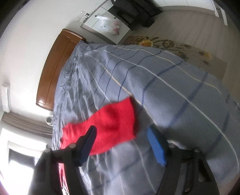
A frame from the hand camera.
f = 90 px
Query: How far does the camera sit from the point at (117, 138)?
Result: approx. 0.135 meters
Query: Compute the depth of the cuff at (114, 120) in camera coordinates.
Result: approx. 0.148 meters
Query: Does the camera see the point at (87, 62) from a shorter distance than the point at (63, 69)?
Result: yes
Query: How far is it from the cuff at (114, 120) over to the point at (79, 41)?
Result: approx. 1.647 meters
